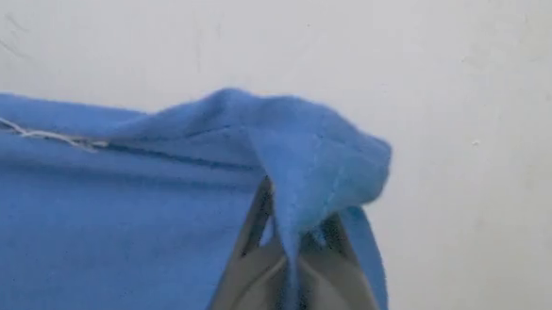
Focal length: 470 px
1. Distance between the spot at 259,75 and the spot at 54,79 please
A: 358 millimetres B: 501 millimetres C: 182 millimetres D: 255 millimetres
C
2. How far is the spot at 416,245 from where the picture was taken?
A: 699 millimetres B: 397 millimetres
B
3. Calculate the distance from the spot at 435,15 to the spot at 50,35.
A: 471 millimetres B: 319 millimetres
B
4. Give me the range from the camera to the spot at 125,19.
A: 384 millimetres B: 728 millimetres
A
5. I want to know how far the spot at 435,15 is from the camera.
A: 161 millimetres B: 339 millimetres
B
6. Is the spot at 204,76 in excess of 800 millimetres from the lens?
A: Yes B: No
B
